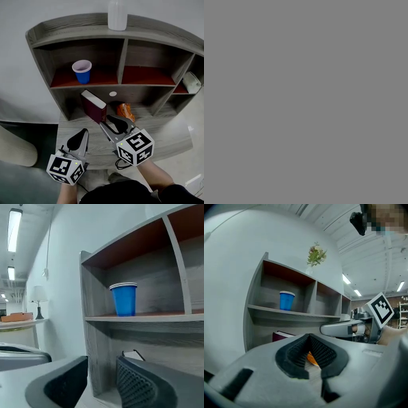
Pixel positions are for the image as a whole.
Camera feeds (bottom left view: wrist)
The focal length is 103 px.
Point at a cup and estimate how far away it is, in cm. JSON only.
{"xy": [123, 298], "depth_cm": 25.2}
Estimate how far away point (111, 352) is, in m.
0.444
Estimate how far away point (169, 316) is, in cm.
17.1
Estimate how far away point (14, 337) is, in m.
0.565
